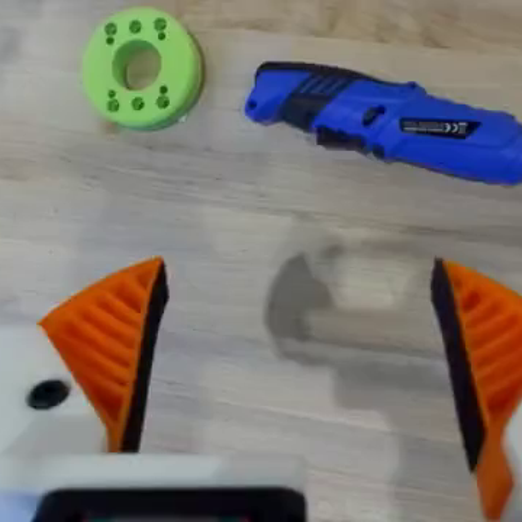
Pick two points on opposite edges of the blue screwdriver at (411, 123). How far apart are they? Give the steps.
True span ≈ 5.2 cm
Edge pixels: (402, 162), (420, 86)
Apparent span = √((420 − 402)² + (162 − 86)²) = 78 px
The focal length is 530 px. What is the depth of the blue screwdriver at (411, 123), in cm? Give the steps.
Depth = focal length × true span / apparent span = 530 × 5.2 / 78 = 35.3 cm
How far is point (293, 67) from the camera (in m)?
0.366
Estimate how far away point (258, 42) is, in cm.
40.1
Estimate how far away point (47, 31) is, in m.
0.419
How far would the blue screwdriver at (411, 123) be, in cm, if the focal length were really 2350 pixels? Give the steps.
Depth = focal length × true span / apparent span = 2350 × 5.2 / 78 = 156.7 cm
